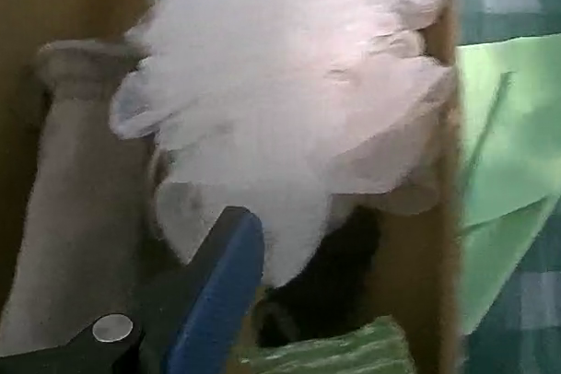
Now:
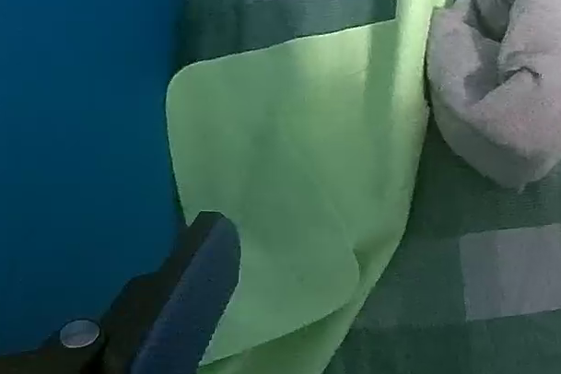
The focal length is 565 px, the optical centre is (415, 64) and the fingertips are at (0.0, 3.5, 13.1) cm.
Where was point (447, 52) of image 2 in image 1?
out of view
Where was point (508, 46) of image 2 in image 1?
out of view
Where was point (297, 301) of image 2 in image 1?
[525, 187]
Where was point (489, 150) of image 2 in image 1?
out of view
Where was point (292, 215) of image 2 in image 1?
[519, 137]
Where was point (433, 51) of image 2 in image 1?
out of view
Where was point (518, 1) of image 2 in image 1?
out of view
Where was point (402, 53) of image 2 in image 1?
out of view
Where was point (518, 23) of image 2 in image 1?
out of view
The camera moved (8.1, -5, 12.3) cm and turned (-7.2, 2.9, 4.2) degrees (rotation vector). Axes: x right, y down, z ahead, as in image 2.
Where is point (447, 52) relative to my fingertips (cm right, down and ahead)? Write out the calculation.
Match in image 1: out of view, so can't triangulate
Depth ≈ 16.9 cm
Right of the camera = (x − centre x) × depth / focal length = (447 − 415) × 16.9 / 565 = 1.0 cm
Down from the camera = (y − centre y) × depth / focal length = (52 − 64) × 16.9 / 565 = -0.4 cm
Offset = (right, down, depth) − fingertips = (1.0, -0.4, 16.9) − (0.0, 3.5, 13.1) = (1.0, -3.9, 3.8) cm
Is that point where the fingertips would close? no
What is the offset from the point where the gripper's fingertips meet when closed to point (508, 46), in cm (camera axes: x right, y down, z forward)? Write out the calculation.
Match in image 1: out of view, so can't triangulate
Depth ≈ 15.3 cm
Right of the camera = (x − centre x) × depth / focal length = (508 − 415) × 15.3 / 565 = 2.5 cm
Down from the camera = (y − centre y) × depth / focal length = (46 − 64) × 15.3 / 565 = -0.5 cm
Offset = (right, down, depth) − fingertips = (2.5, -0.5, 15.3) − (0.0, 3.5, 13.1) = (2.5, -4.0, 2.2) cm
Is that point where the fingertips would close? no
